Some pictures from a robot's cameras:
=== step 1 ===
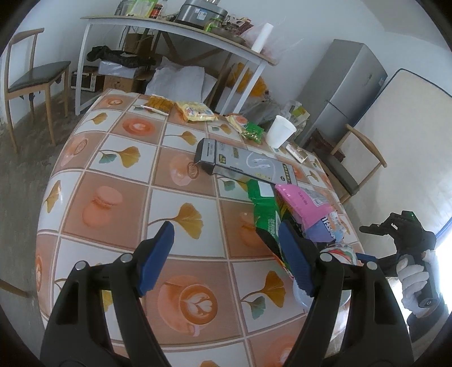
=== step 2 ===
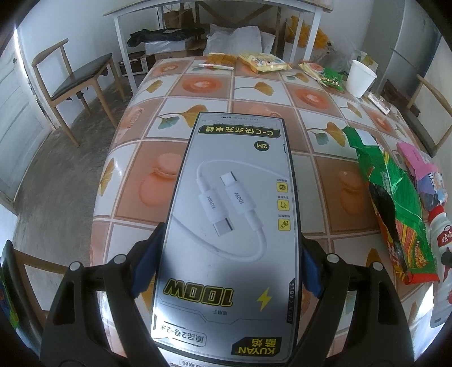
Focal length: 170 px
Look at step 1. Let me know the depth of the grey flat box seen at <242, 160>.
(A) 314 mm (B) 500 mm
A

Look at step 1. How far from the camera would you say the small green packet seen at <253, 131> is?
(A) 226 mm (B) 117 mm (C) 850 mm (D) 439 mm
D

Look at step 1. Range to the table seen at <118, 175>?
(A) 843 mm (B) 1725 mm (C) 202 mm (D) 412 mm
C

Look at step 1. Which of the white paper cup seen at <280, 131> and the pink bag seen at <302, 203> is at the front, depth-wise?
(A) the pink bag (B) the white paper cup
A

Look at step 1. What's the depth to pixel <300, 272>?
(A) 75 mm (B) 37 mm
A

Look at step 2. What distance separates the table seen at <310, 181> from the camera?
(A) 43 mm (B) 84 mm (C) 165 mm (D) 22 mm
C

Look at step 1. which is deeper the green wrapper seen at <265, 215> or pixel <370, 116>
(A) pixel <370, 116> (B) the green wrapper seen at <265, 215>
A

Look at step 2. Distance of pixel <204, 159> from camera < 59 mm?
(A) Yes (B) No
B

